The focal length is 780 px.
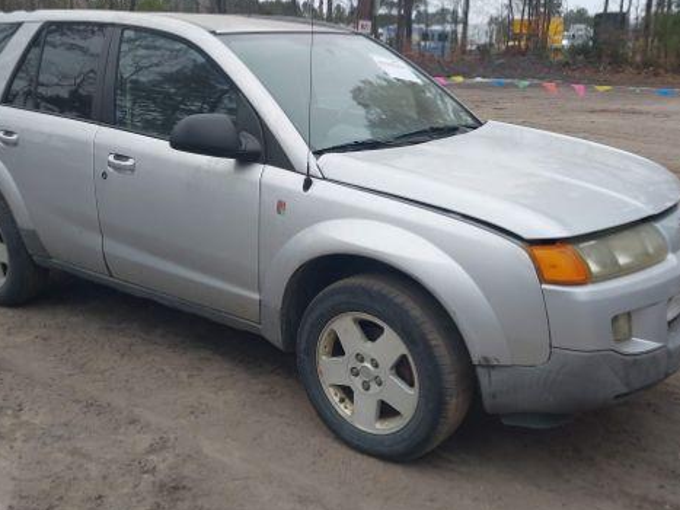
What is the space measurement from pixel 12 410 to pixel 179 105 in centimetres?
169

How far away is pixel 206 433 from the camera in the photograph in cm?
350

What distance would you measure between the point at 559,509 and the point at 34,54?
3831mm

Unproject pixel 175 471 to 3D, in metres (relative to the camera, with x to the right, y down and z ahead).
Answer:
(-0.68, 0.89, 3.19)

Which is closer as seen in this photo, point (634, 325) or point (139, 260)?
point (634, 325)

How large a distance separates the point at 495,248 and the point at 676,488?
1.24 meters

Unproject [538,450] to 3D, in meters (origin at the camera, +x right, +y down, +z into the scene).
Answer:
(0.85, 0.84, 3.39)

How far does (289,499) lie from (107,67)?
8.32 feet

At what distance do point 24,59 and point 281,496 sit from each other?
3.19 meters

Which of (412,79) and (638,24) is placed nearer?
(412,79)

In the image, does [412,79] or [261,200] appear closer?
[261,200]

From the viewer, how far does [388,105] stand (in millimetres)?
4001

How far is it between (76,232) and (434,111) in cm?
210

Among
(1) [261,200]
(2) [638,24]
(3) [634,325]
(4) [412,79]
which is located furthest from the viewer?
(2) [638,24]

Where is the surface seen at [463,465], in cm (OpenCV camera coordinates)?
(51, 87, 326)

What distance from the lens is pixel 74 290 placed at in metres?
5.40

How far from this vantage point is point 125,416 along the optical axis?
12.0ft

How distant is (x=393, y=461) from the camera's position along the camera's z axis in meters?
3.24

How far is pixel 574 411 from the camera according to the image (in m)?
2.93

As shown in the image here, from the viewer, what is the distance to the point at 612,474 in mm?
3200

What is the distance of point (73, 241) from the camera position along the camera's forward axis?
14.4 feet

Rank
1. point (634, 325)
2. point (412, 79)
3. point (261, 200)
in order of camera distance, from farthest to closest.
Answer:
point (412, 79) → point (261, 200) → point (634, 325)

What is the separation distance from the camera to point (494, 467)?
10.7 feet
